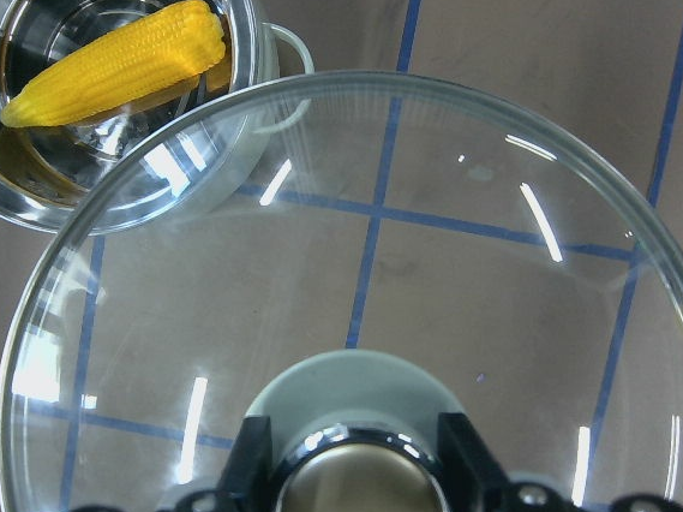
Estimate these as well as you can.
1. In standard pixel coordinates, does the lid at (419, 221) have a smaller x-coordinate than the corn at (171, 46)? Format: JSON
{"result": "no"}
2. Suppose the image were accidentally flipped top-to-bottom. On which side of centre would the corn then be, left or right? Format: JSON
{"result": "left"}
